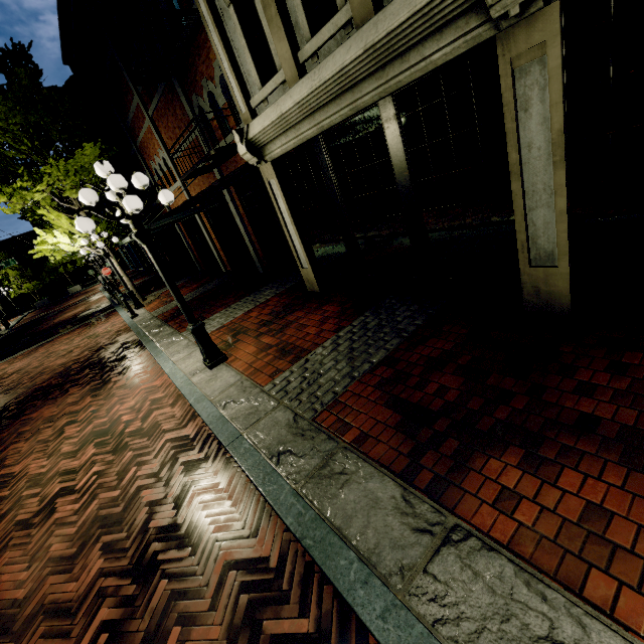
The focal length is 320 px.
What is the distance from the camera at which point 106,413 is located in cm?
630

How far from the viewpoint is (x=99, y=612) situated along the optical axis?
9.12 ft

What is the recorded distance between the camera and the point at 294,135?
559cm

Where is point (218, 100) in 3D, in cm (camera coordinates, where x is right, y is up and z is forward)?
(-280, 602, 873)

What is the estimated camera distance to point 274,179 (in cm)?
682

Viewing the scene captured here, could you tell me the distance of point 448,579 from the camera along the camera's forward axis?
6.63 ft

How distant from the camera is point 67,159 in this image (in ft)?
40.8

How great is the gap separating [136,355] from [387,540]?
8655mm

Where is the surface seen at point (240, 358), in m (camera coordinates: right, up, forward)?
(-1.52, -0.69, 6.04)

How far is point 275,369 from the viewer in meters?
5.20

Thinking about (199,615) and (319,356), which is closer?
(199,615)

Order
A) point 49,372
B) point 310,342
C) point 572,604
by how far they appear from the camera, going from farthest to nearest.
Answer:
point 49,372 → point 310,342 → point 572,604

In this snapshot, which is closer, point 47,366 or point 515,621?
point 515,621

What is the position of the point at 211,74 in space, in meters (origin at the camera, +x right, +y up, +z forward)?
(-2.88, 6.46, 8.42)

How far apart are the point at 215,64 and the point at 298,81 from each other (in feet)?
15.7

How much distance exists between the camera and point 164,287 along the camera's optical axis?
1769cm

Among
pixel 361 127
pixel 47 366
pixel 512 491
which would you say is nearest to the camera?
pixel 512 491

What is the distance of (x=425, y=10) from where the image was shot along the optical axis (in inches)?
123

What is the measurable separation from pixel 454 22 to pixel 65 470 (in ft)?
25.0

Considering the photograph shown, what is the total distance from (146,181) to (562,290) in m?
6.01

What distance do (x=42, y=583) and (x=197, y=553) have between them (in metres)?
1.80

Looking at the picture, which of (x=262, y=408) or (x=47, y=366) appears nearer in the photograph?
(x=262, y=408)

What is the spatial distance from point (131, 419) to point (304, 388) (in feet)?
11.5
